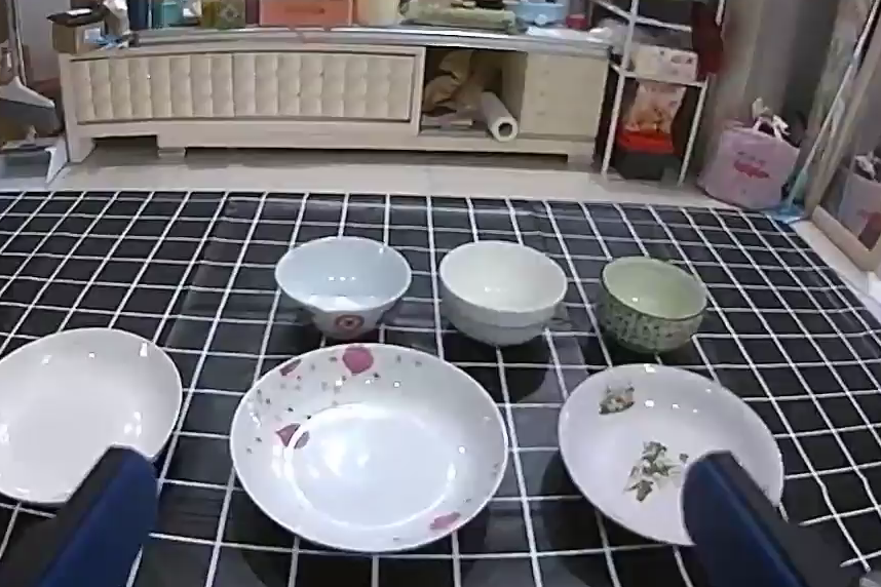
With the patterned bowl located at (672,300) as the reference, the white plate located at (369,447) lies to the left in the picture.
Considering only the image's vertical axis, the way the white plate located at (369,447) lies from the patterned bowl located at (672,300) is down.
